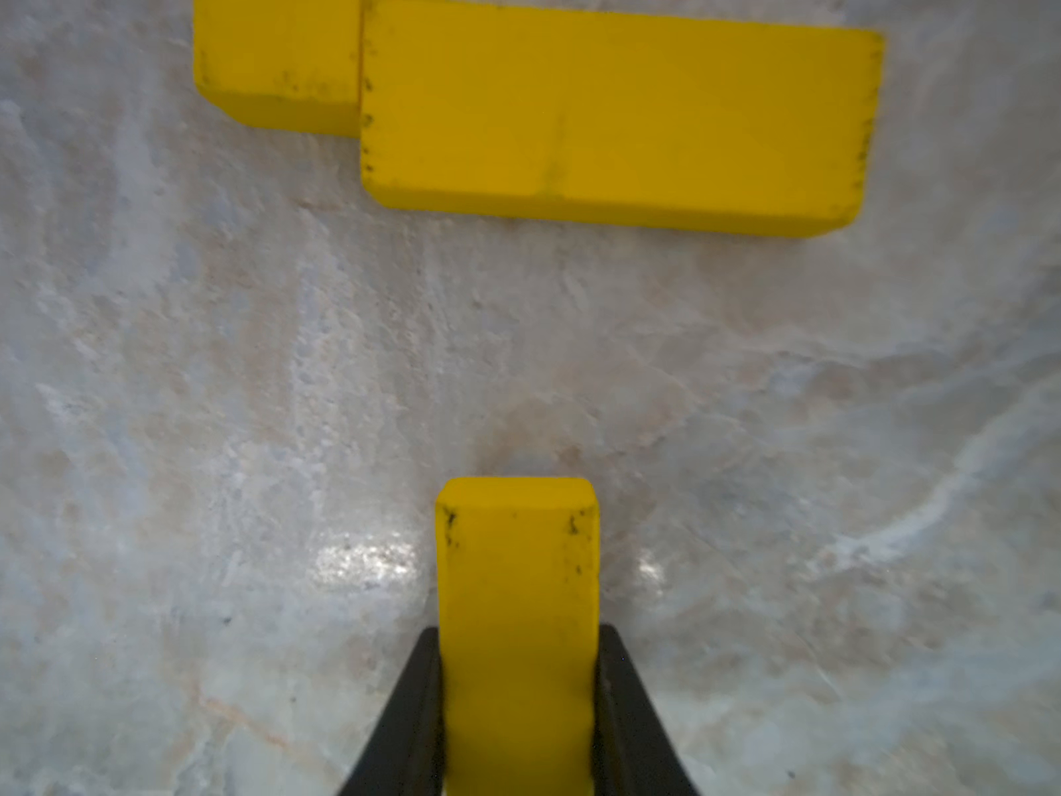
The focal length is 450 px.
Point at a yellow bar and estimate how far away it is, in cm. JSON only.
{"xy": [274, 51], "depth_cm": 7.9}
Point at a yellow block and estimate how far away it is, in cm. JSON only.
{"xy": [518, 529], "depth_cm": 7.9}
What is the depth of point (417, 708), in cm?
7.2
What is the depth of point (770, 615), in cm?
10.5
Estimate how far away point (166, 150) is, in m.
0.095
